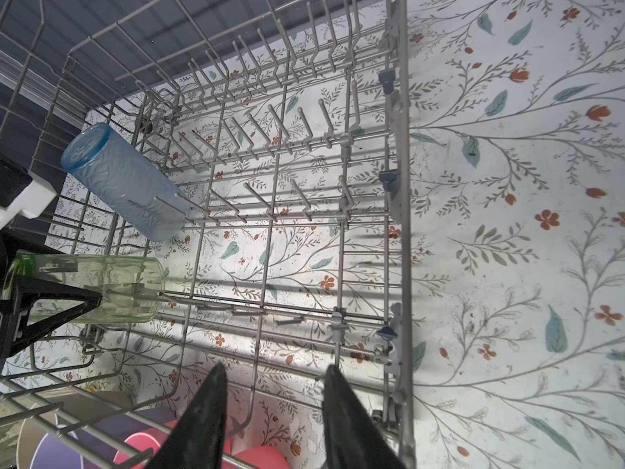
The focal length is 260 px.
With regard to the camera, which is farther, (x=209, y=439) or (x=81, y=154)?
(x=81, y=154)

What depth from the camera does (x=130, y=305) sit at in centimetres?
27.9

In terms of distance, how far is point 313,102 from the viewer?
15.40 inches

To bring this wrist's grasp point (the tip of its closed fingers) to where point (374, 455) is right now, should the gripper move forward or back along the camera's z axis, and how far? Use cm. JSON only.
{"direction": "back", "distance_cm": 3.1}

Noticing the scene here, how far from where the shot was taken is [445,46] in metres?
0.347

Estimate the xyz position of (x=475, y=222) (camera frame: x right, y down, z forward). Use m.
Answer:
(0.158, -0.011, 0.287)

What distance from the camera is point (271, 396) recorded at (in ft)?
0.989

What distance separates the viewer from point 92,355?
35.5 centimetres

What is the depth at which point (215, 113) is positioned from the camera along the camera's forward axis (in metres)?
0.456

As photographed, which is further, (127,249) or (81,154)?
(127,249)

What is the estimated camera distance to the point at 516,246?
272mm

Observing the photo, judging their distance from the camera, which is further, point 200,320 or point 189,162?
point 189,162

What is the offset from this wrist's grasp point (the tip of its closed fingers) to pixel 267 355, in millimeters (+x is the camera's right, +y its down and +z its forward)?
(-41, 88, 221)

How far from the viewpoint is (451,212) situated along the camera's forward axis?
29.6cm

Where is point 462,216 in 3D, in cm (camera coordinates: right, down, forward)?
(14.9, -1.7, 29.2)

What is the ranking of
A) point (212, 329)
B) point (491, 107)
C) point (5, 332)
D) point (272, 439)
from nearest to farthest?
1. point (5, 332)
2. point (272, 439)
3. point (491, 107)
4. point (212, 329)

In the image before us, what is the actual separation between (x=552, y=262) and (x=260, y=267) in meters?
0.290

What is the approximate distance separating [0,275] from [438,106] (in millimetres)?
475

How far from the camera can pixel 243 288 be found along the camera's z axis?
1.143 feet

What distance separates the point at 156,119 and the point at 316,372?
51.2cm

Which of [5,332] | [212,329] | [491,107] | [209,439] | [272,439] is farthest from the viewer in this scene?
[212,329]

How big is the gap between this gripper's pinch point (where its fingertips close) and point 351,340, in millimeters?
213

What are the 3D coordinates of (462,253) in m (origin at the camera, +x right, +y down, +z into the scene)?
(0.144, 0.017, 0.283)

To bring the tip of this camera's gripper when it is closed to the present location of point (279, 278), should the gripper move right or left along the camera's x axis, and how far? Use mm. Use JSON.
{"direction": "left", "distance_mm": 29}

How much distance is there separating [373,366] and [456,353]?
75 millimetres

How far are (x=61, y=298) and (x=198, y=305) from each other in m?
0.162

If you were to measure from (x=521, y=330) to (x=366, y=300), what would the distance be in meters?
0.128
